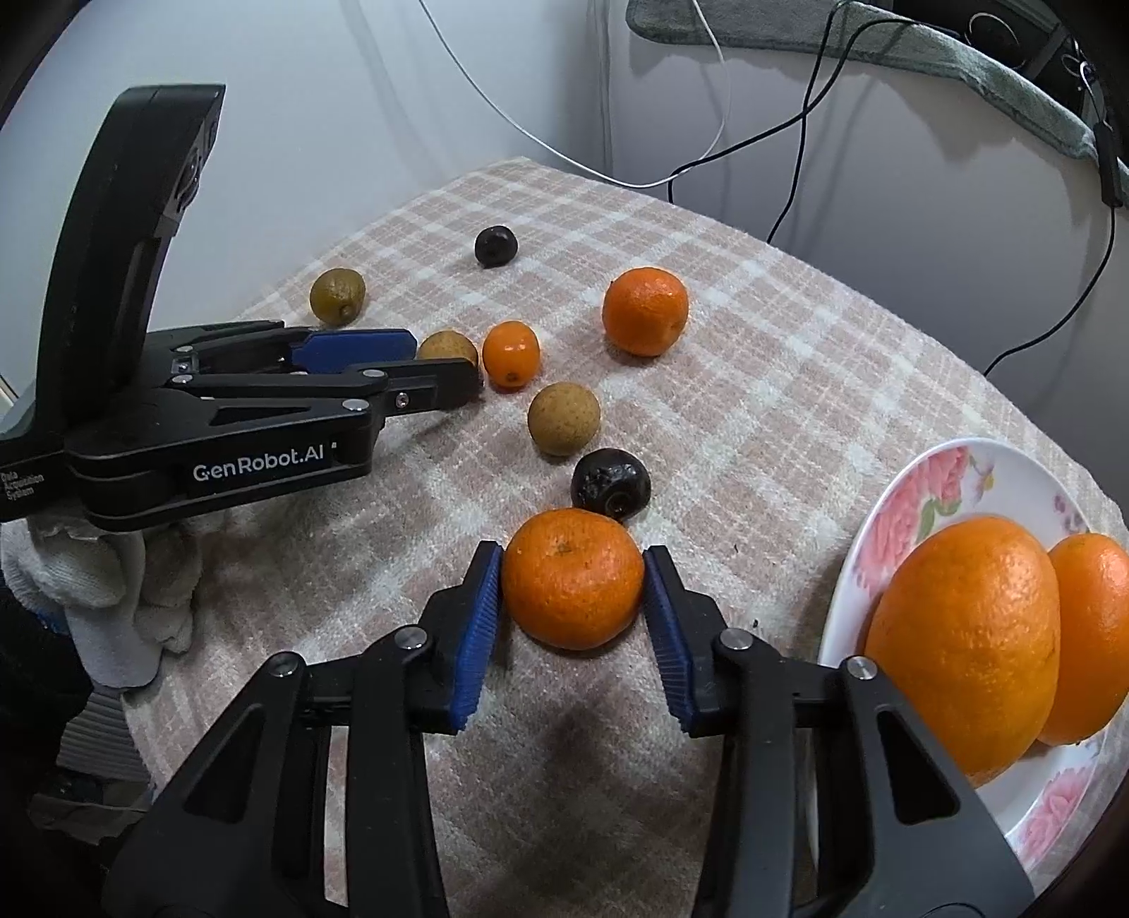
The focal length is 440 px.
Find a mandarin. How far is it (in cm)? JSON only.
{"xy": [572, 577], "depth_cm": 10.1}
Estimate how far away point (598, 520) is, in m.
0.113
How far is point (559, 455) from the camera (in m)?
0.155
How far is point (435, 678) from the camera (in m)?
0.070
